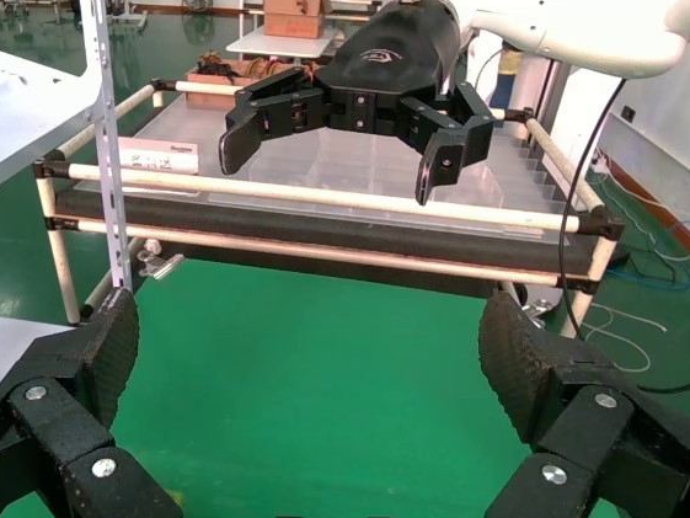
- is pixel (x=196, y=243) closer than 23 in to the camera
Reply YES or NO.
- NO
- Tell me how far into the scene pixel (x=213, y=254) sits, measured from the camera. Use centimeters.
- about 105 cm
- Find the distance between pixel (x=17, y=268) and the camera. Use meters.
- about 2.20 m
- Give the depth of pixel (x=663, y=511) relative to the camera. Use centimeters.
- about 10 cm
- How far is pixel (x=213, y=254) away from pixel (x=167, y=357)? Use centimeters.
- about 42 cm
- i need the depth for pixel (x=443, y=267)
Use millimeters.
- about 1024 mm
